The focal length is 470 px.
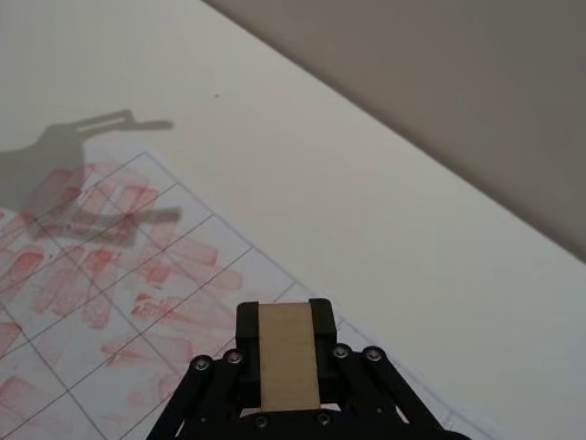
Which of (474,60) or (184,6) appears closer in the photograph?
(474,60)

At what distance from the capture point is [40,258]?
0.753 feet

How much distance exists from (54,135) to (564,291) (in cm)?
31.1

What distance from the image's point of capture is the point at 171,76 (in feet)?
1.051

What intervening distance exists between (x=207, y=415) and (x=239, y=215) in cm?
15.2

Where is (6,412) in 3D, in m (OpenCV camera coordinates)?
(-0.117, 0.078, 0.187)

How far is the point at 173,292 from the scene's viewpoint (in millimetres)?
228

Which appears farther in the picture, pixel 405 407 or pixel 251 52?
pixel 251 52

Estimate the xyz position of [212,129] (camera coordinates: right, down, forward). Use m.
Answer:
(-0.053, -0.059, 0.297)

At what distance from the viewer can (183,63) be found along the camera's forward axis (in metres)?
0.330

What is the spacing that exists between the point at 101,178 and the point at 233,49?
149 millimetres

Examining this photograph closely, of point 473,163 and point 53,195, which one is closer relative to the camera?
point 53,195

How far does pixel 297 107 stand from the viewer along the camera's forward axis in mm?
320

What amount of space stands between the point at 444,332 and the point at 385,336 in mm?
31

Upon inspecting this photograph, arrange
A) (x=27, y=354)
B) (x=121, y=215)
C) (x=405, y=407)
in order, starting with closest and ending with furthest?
1. (x=405, y=407)
2. (x=27, y=354)
3. (x=121, y=215)

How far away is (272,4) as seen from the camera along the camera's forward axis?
1.192ft

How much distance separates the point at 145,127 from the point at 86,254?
0.097 meters

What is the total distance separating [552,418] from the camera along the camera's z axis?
0.222 metres

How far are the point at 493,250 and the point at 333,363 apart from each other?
0.544ft

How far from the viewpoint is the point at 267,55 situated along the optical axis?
34.8cm

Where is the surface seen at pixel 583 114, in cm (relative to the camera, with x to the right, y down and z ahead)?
(15.5, -5.7, 24.9)

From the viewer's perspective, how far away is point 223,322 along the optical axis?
0.735 feet

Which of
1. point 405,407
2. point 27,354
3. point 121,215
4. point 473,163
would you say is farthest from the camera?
point 473,163
